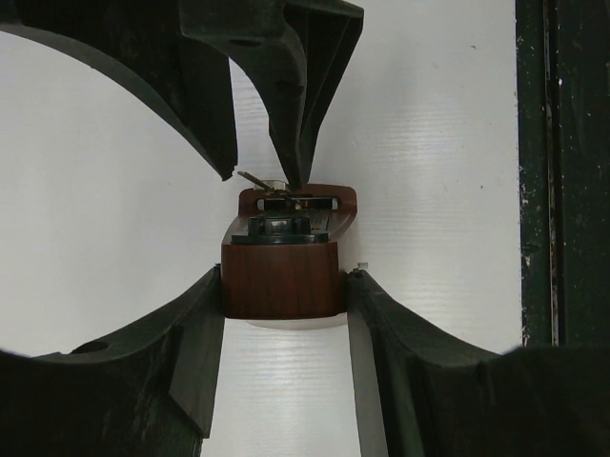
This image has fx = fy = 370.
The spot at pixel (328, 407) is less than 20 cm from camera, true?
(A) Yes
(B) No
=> (B)
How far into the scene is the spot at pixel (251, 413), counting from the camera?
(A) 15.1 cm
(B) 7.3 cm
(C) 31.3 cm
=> (C)
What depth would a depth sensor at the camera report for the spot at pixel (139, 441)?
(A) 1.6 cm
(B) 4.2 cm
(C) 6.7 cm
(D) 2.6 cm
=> (C)
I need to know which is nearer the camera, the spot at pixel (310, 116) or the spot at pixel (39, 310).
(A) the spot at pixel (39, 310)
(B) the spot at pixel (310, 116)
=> (B)
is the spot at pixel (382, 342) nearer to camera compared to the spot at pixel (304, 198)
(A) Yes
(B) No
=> (A)
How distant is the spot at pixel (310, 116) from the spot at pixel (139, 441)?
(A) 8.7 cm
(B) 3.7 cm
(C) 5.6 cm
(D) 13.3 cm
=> (D)
